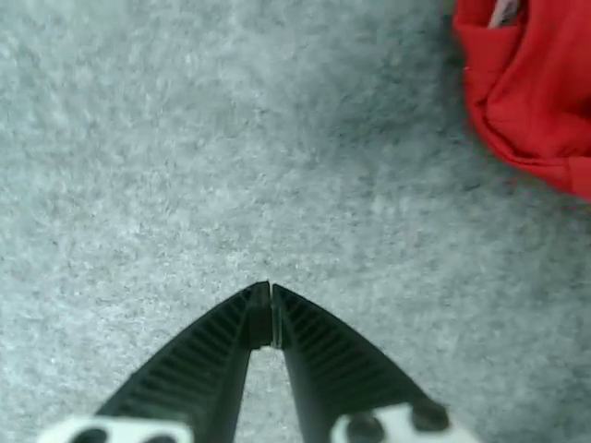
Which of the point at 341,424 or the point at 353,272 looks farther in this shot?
the point at 353,272

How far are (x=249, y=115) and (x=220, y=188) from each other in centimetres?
3.5

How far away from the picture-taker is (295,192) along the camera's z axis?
0.187m

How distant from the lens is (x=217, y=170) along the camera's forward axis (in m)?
0.186

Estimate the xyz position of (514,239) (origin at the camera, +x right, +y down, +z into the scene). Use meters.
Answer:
(0.100, 0.008, 0.189)

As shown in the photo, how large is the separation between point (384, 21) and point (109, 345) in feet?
0.659

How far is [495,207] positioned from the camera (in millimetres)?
185

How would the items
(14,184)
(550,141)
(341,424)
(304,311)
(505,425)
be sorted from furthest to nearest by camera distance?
(505,425) → (14,184) → (550,141) → (304,311) → (341,424)

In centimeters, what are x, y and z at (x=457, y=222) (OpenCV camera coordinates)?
(7.4, 0.0, 18.8)

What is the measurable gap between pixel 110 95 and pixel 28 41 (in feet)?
0.127

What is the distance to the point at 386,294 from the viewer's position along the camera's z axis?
7.88 inches

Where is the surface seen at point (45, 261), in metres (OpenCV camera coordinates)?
(-0.121, 0.019, 0.204)

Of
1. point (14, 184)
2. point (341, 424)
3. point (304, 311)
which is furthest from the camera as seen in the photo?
point (14, 184)

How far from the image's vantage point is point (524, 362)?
0.680 feet

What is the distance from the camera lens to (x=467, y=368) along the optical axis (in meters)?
0.209

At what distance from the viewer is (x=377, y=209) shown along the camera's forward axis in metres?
0.188

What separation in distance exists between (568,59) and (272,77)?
11.2 centimetres

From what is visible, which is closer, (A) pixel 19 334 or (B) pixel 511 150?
(B) pixel 511 150

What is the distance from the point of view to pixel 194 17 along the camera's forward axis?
0.547 ft

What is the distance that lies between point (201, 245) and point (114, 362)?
0.083m

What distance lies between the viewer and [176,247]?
0.651 ft

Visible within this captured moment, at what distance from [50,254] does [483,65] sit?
20.9 cm
